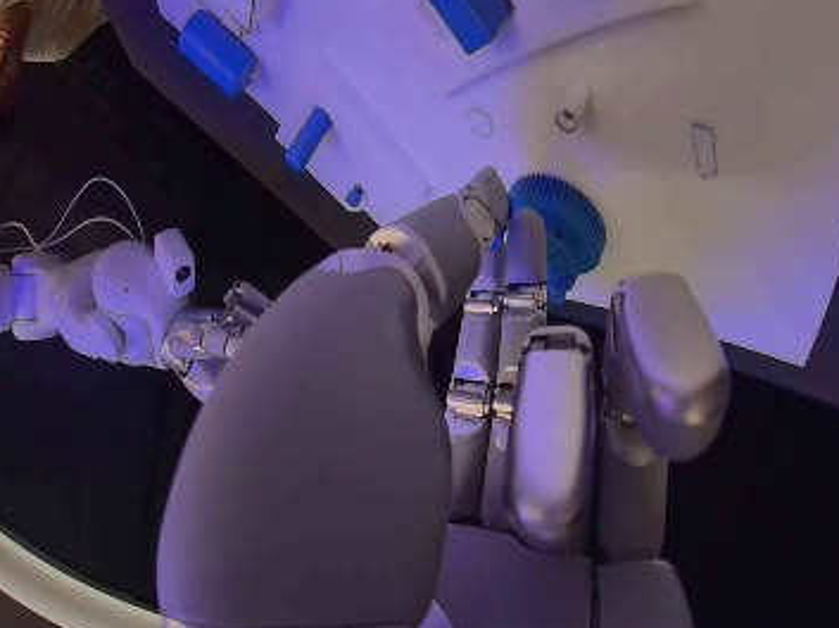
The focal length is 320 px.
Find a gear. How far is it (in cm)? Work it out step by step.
Location: (552, 227)
Edges: (541, 174), (582, 273)
Apparent size = √((582 - 541)² + (273 - 174)²) = 107 px
Real size ≈ 4.9 cm
Distance = focal length · real size / apparent size = 320 · 4.9 / 107 = 14.7 cm
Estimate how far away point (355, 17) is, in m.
0.13
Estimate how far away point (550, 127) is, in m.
0.12
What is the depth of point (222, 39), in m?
0.17
